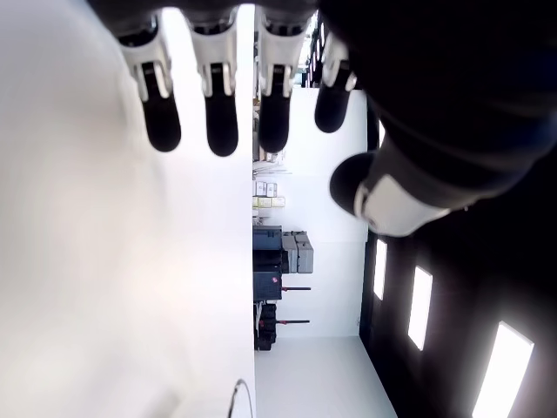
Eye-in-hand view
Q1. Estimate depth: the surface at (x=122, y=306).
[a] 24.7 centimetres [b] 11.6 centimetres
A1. b

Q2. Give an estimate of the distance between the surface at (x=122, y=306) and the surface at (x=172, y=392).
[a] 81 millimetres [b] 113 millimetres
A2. a

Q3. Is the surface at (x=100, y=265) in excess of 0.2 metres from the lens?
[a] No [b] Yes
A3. a

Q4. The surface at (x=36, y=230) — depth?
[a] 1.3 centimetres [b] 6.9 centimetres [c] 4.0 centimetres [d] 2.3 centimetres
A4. b

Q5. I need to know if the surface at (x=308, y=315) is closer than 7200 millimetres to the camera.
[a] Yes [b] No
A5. a

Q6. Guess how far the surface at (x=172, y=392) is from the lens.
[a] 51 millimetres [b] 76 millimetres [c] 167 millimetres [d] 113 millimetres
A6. c

